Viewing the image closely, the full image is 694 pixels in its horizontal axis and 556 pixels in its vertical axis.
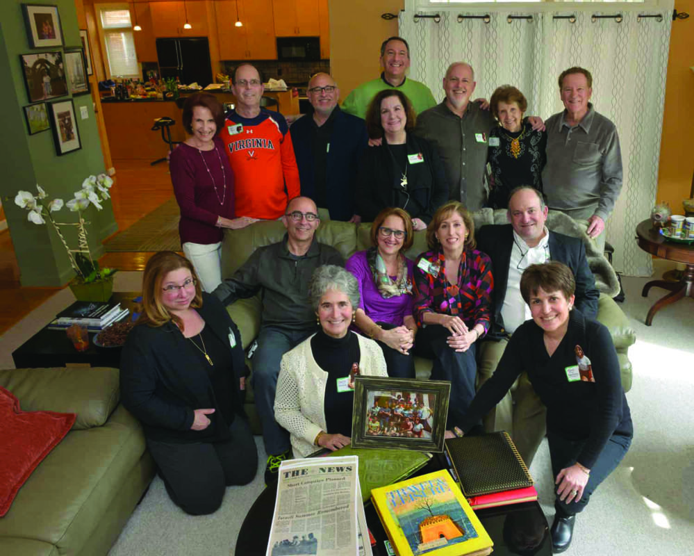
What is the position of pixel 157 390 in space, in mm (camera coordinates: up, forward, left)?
(-451, 2277, 763)

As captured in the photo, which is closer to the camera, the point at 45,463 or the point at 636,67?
the point at 45,463

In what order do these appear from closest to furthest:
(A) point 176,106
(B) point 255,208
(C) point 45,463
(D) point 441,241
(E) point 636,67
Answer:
(C) point 45,463 → (D) point 441,241 → (B) point 255,208 → (E) point 636,67 → (A) point 176,106

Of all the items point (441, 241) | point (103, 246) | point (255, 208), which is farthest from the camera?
point (103, 246)

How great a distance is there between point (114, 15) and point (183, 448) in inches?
449

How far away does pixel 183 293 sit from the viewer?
2273 millimetres

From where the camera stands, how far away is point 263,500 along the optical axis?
181cm

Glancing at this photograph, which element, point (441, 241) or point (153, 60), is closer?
point (441, 241)

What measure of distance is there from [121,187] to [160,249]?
8.99ft

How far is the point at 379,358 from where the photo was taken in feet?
7.56

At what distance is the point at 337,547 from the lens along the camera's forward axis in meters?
1.52

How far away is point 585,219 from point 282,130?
191 cm

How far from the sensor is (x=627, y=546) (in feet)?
7.06

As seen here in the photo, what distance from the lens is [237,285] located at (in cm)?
294

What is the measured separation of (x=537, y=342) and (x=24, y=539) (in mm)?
1879

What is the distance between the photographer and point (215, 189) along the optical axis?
3156 mm

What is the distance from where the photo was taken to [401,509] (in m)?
1.66

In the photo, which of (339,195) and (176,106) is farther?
(176,106)

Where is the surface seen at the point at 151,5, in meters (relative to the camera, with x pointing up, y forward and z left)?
(4.92, 10.24, 3.54)

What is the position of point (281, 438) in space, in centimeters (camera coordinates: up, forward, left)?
(-71, 252, 29)

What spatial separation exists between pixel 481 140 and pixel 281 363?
6.09ft

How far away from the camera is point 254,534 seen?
66.0 inches

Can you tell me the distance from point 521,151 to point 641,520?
2.04 metres
